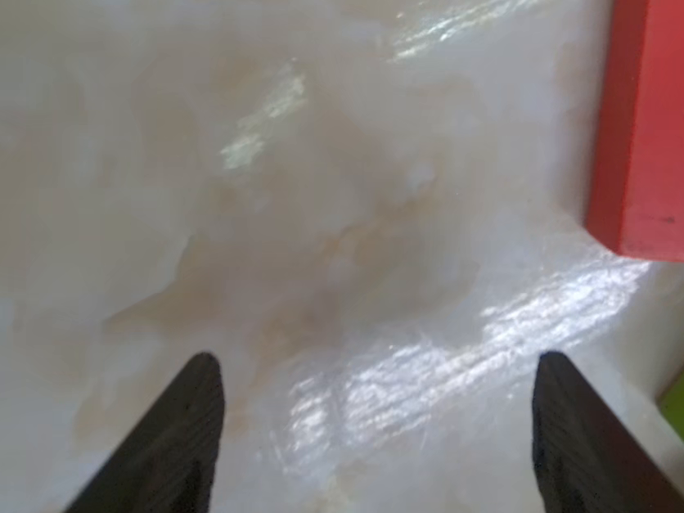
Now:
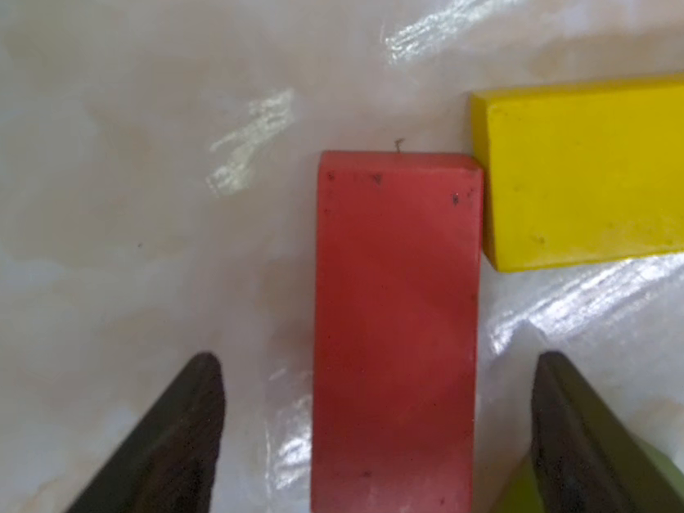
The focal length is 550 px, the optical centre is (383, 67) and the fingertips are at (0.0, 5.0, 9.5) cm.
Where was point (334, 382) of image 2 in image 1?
[651, 132]
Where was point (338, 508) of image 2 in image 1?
[642, 248]
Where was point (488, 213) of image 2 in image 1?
out of view
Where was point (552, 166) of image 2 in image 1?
out of view
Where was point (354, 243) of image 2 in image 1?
[679, 8]
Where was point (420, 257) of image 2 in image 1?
out of view
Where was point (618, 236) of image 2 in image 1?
out of view
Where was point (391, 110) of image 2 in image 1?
out of view
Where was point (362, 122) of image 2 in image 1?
out of view
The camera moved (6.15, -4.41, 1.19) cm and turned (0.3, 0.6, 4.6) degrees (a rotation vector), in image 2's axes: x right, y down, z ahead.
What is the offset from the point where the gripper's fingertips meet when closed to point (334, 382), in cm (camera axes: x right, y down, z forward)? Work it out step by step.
In image 1: (651, 132)
Lens distortion: small
Without the rotation = (651, 132) rotated by (-0.3, -0.6, -4.6) degrees = (648, 113)
Shift in x = 648 - 334 = 314 px
Pixels from centre = 648 - 383 = 265 px
Depth = (focal length · move right - pixels from centre · move ahead) / shift = (550 · 6.15 - 265 · 1.19) / 314 = (3382.5 - 315.35) / 314 = 3067.15 / 314 = 9.8 cm
Right of the camera ≈ -0.9 cm
Down from the camera ≈ 5.2 cm
Offset = (right, down, depth) - fingertips = (-0.9, 5.2, 9.8) - (0.0, 5.0, 9.5) = (-0.9, 0.2, 0.3) cm
Would the fingertips close on that exact spot? yes
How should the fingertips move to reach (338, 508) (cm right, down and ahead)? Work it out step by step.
In image 1: (642, 248)
Lens distortion: small
Without the rotation = (642, 248) rotated by (-0.3, -0.6, -4.6) degrees = (649, 229)
Shift in x = 649 - 338 = 311 px
Pixels from centre = 649 - 383 = 266 px
Depth = (focal length · move right - pixels from centre · move ahead) / shift = (550 · 6.15 - 266 · 1.19) / 311 = (3382.5 - 316.54) / 311 = 3065.96 / 311 = 9.9 cm
Right of the camera ≈ -0.8 cm
Down from the camera ≈ 7.4 cm
Offset = (right, down, depth) - fingertips = (-0.8, 7.4, 9.9) - (0.0, 5.0, 9.5) = (-0.8, 2.4, 0.4) cm
Would the fingertips close on that exact spot? no
